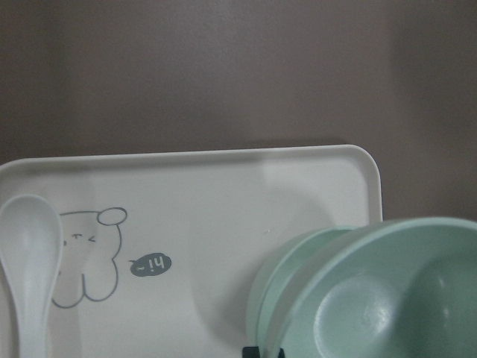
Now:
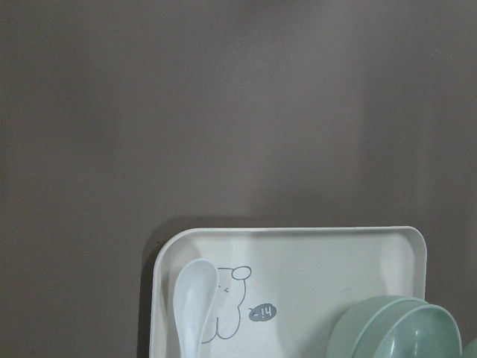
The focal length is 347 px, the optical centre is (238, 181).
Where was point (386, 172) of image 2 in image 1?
[312, 80]
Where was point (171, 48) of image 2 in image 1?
out of view
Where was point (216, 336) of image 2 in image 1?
[84, 299]
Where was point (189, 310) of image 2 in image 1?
[27, 265]
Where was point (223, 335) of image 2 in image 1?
[95, 297]
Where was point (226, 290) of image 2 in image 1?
[91, 239]
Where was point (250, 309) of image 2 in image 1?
[132, 262]
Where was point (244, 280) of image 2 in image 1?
[117, 225]
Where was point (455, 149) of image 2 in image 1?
[409, 48]
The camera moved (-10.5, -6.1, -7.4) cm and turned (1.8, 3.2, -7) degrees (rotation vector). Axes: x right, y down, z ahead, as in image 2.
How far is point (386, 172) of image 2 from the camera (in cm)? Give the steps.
In image 1: (312, 80)
Lens distortion: small
With the camera's turn undone = (312, 80) rotated by (-1.8, -3.2, 7) degrees = (302, 101)
Parallax in x = 302 - 386 = -84 px
Pixels from centre = 302 - 238 = 64 px
Depth = (focal length * move right - pixels from centre * move ahead) / parallax = (347 * (-10.5) - 64 * (-7.4)) / (-84) = (-3643.5 - (-473.6)) / (-84) = -3169.9 / (-84) = 37.7 cm
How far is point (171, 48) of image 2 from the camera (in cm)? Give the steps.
In image 1: out of view, so can't triangulate
Depth ≈ 27.7 cm
